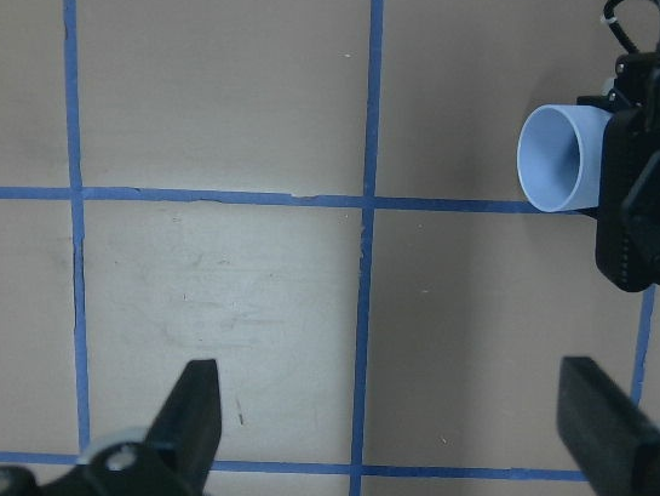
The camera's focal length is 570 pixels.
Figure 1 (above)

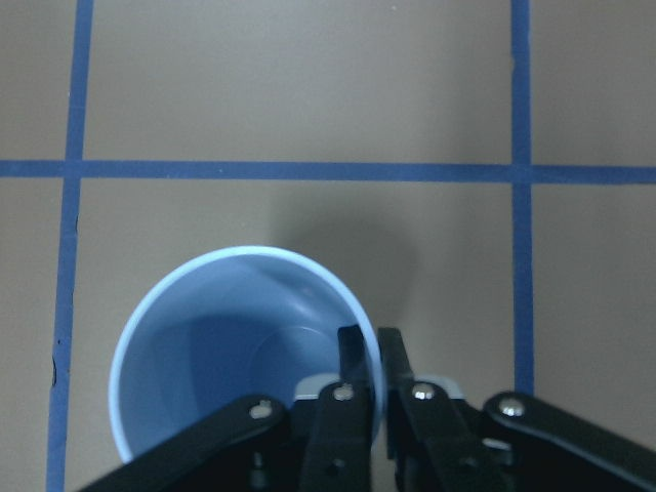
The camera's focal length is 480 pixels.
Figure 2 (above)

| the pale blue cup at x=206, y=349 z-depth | 18.8 centimetres. |
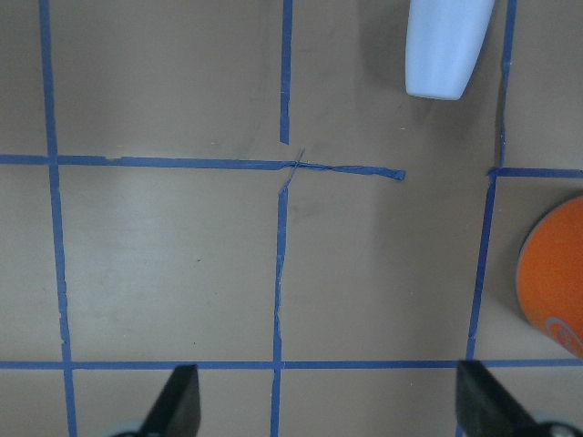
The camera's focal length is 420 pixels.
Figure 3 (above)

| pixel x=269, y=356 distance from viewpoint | 50.9 centimetres. |
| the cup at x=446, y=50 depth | 39.2 centimetres. |
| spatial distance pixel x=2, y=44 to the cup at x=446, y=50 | 43.6 centimetres. |
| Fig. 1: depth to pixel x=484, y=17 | 43.3 centimetres. |
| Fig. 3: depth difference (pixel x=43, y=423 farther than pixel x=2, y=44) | 8.7 centimetres. |
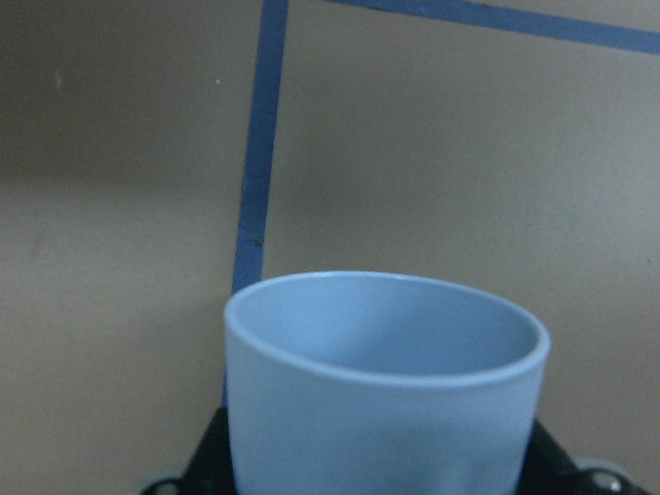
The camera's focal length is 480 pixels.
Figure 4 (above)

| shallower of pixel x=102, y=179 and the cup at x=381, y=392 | The cup at x=381, y=392. |
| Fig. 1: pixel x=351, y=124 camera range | 45.1 centimetres. |
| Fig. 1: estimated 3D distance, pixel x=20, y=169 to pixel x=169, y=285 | 15.1 centimetres. |
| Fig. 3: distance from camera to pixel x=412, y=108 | 46.1 centimetres. |
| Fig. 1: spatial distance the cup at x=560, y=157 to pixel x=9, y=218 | 44.2 centimetres. |
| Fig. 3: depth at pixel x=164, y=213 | 46.6 centimetres. |
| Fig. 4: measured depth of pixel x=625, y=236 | 20.0 centimetres. |
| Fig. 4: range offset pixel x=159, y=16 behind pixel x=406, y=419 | 7.5 centimetres. |
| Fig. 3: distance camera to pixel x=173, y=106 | 44.4 centimetres. |
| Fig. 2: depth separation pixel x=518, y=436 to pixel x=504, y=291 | 14.4 centimetres. |
